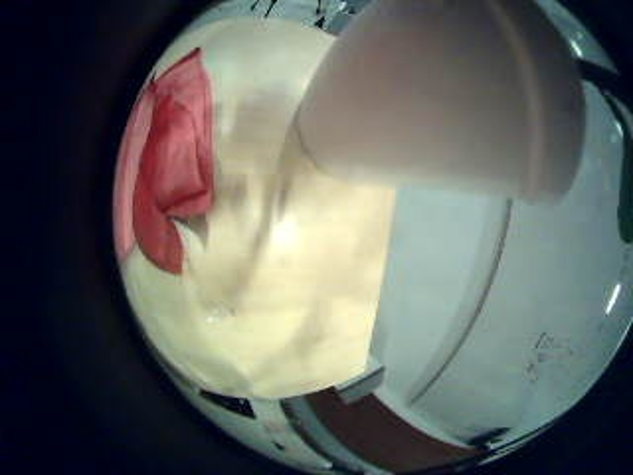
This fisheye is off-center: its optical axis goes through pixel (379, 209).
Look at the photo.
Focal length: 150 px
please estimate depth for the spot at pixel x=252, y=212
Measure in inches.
5.2 inches
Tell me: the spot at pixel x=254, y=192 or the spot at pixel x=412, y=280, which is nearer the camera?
the spot at pixel x=254, y=192
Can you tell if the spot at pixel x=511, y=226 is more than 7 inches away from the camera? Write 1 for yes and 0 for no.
1
